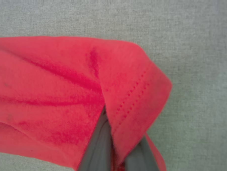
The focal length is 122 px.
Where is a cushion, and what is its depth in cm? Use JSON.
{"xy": [219, 74], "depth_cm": 10.9}
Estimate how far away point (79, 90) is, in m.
0.12
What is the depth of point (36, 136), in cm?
13.0
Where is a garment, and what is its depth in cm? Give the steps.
Pixel: (45, 87)
Edge pixels: (65, 36), (65, 166)
Size in pixels = 166 - 36 = 130 px
Actual size ≈ 13.7 cm
Depth = focal length × actual size / size in pixels = 122 × 13.7 / 130 = 12.9 cm
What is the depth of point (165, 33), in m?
0.12
